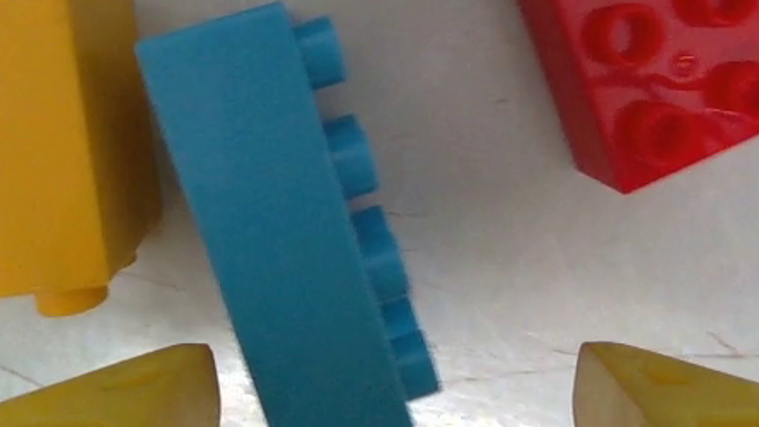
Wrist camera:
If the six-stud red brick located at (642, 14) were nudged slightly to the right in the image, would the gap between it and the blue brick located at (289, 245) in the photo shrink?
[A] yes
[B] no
B
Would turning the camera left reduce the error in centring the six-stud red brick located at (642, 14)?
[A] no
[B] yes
A
